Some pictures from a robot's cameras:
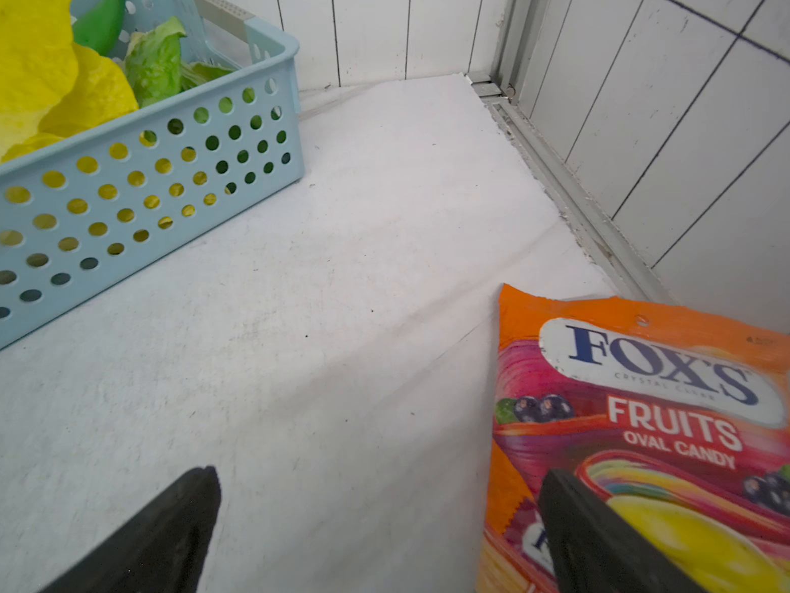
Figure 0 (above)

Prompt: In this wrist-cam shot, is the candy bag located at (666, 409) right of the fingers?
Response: Yes

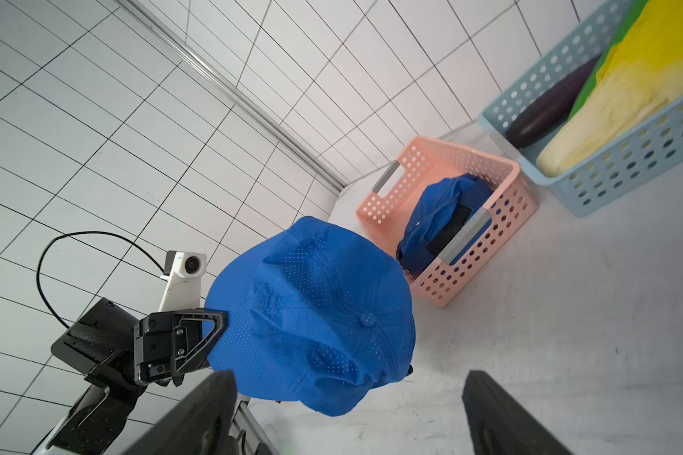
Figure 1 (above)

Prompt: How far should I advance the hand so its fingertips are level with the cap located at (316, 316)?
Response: Roughly 96 millimetres

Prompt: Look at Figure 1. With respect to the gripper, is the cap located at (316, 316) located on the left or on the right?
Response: Left

